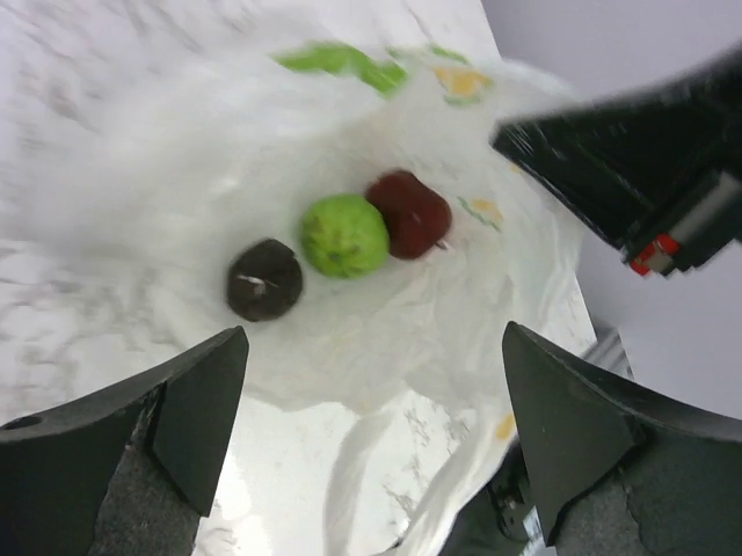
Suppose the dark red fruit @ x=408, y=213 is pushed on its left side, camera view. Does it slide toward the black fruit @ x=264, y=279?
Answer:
No
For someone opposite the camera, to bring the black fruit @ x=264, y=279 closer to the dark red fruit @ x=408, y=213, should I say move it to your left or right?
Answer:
Left
